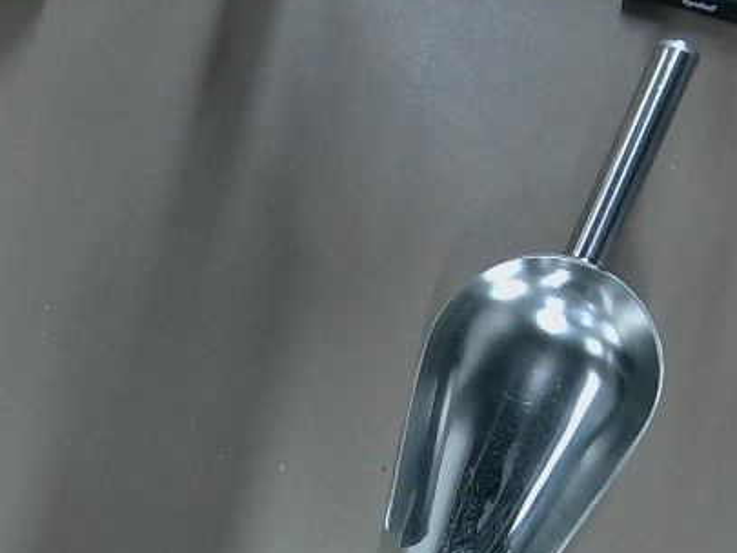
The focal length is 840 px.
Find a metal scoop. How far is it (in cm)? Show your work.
Location: (539, 379)
Endpoints: (494, 267), (661, 371)
Size in the image = sqrt((661 - 494)^2 + (371 - 267)^2) = 197 px
Actual size ≈ 7.9 cm
Distance from the camera = focal length * actual size / size in the image = 840 * 7.9 / 197 = 33.7 cm
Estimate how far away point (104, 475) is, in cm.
37.2
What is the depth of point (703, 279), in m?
0.384
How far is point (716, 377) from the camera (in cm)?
38.2
